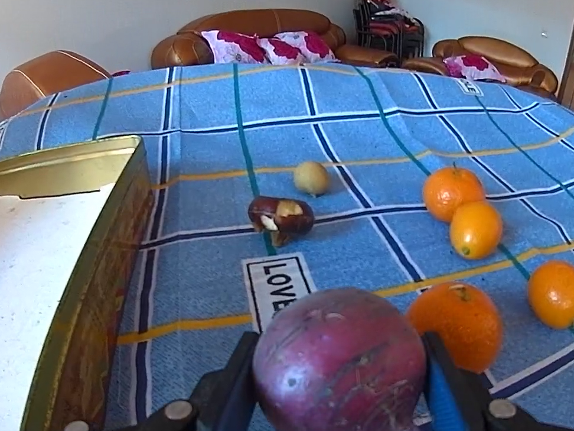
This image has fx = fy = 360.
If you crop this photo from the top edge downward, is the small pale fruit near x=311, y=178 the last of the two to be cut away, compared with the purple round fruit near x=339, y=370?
No
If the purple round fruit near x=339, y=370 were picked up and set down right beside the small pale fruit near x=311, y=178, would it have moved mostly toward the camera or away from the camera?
Away from the camera
